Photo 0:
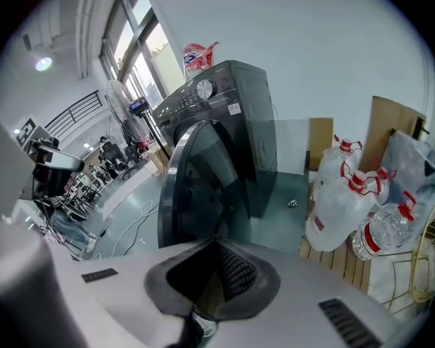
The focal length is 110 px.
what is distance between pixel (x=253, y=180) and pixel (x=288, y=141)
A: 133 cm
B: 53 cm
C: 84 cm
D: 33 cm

B

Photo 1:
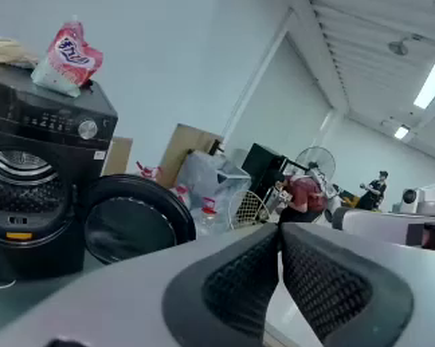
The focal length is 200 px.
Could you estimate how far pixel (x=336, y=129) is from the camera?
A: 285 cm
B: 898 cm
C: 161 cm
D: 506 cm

D

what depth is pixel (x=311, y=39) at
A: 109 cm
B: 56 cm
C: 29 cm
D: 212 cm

D

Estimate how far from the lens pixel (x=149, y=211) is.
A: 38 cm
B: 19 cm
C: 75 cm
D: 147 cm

C

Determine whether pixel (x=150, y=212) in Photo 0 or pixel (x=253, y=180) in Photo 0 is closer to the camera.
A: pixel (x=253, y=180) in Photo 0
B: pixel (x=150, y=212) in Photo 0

A

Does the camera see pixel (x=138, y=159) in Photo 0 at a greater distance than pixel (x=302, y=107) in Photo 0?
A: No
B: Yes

B

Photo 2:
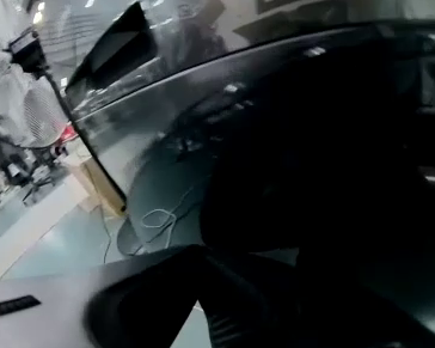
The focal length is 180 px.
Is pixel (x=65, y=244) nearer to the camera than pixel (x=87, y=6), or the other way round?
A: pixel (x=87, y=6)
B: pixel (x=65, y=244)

A

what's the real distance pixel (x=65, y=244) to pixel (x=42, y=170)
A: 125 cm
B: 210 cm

B

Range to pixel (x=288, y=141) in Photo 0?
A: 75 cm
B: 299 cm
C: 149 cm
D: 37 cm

A

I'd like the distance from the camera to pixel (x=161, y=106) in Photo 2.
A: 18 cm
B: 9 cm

B

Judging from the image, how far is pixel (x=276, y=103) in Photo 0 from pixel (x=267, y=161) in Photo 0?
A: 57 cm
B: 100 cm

A

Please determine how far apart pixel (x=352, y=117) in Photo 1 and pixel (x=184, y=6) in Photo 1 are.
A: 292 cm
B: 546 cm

B

